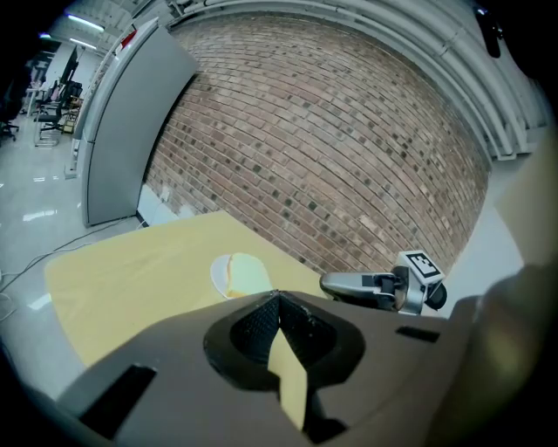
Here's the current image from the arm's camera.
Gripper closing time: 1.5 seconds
Please tell me the depth of the spot at pixel (197, 260) as seen from the camera. A rough figure will do. Use a full sentence.

The camera's distance to the spot at pixel (197, 260) comes out to 284 mm.

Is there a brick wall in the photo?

Yes, there is a brick wall in the background.

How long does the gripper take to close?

1.5 seconds

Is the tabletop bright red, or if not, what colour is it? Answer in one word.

Yellow

Ranking the spot at pixel (204, 242) and the spot at pixel (241, 208) by distance from the camera, which comes out farther? Use a full sentence.

As for the spot at pixel (204, 242) and the spot at pixel (241, 208), the farther away is the spot at pixel (241, 208).

Which is the far one, the plate at (216, 274) or the spot at pixel (314, 197)? Use a full sentence.

Of the plate at (216, 274) and the spot at pixel (314, 197), the one with the larger depth is the spot at pixel (314, 197).

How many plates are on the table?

There is one plate on the table.

